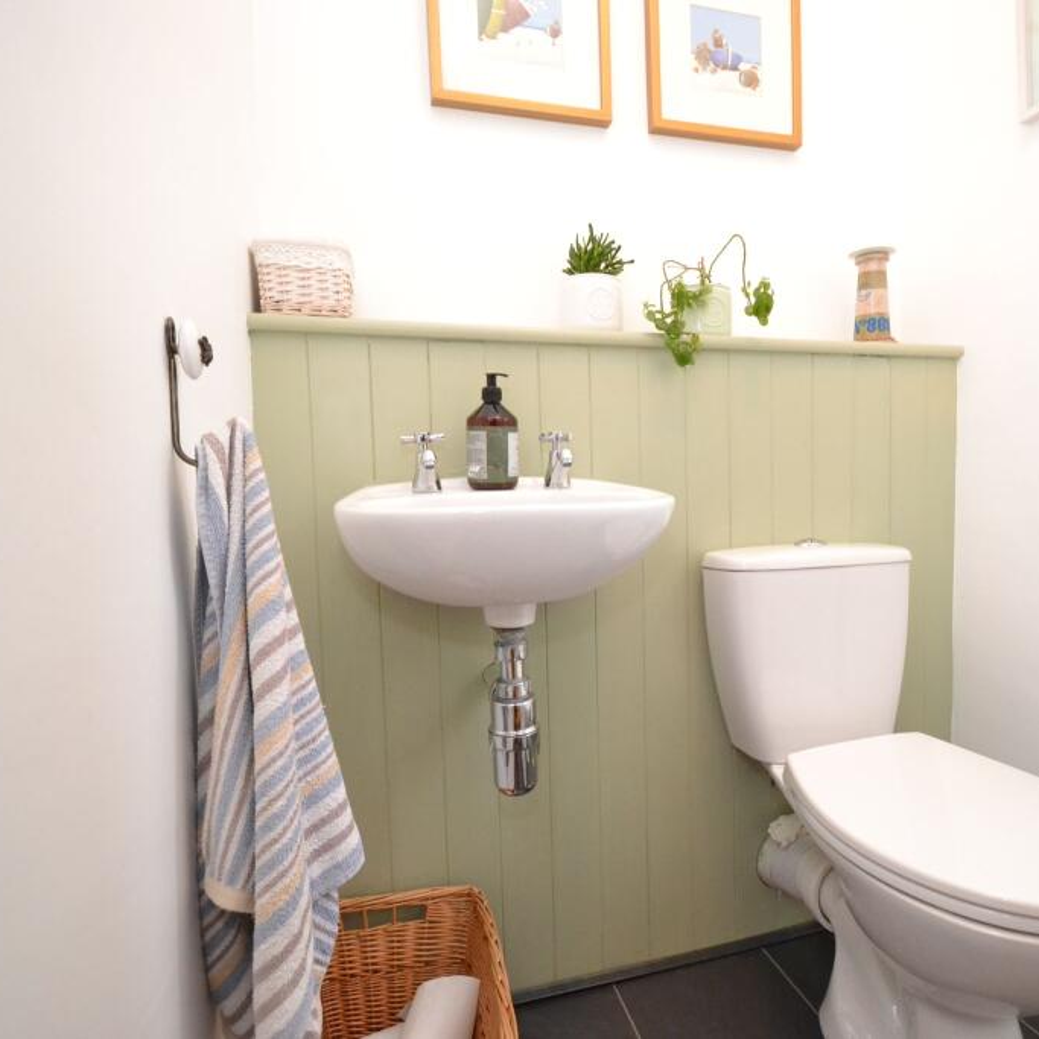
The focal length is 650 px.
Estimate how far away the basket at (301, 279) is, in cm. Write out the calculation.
Endpoints: (252, 279), (353, 279)
Physical span ≈ 15.2 cm
Span in the image = 353 - 252 = 101 px
Depth = focal length × physical span / span in the image = 650 × 15.2 / 101 = 97.8 cm
